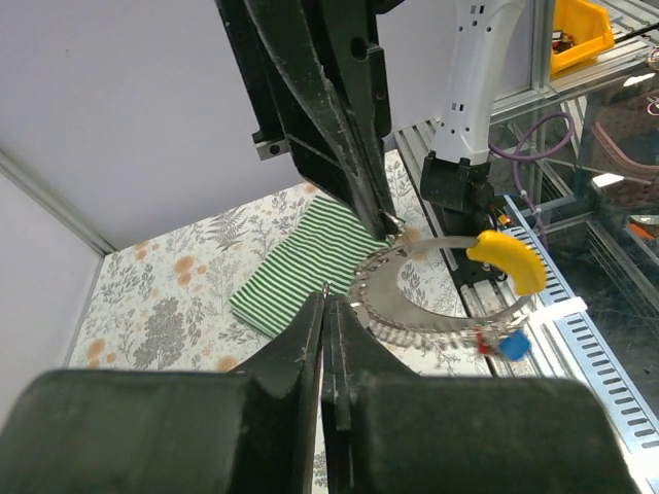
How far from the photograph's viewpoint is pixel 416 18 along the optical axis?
69.4 centimetres

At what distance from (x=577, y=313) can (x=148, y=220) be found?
86.9cm

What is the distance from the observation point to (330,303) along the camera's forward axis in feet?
0.420

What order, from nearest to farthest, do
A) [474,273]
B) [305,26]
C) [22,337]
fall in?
[305,26] → [474,273] → [22,337]

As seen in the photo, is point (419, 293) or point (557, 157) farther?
point (557, 157)

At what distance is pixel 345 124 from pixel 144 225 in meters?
0.892

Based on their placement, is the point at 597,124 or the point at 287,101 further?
the point at 597,124

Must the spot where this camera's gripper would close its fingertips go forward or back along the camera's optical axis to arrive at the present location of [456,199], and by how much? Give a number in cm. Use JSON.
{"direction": "forward", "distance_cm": 37.0}

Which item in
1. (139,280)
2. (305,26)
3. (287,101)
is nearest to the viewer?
(305,26)

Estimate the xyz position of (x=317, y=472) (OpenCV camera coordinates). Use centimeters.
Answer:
(-0.3, 5.1, 9.2)

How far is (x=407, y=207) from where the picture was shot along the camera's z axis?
708 millimetres

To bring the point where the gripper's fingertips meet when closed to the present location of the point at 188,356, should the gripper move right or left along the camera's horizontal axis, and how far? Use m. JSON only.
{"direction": "left", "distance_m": 0.232}

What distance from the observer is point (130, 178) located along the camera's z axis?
84.7 centimetres

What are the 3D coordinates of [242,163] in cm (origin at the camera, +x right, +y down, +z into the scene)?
(-19.0, -18.9, 85.0)

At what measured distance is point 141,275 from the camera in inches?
32.89

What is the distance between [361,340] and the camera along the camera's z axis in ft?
0.317

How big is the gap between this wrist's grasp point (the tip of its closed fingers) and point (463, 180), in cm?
40.9

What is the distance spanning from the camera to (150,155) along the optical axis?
815 mm

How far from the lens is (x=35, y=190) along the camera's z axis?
2.678ft

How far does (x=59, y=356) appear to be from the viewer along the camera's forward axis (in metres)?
0.767

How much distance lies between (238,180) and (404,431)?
899 millimetres

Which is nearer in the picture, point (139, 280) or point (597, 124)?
point (597, 124)

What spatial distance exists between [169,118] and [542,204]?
26.76 inches

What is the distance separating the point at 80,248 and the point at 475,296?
0.855 metres

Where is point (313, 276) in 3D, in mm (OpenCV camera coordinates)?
(-30, 40, 663)

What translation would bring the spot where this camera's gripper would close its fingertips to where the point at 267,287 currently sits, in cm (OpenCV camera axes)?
(-10.4, 4.0, 51.8)

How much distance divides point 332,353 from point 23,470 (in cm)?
6.4
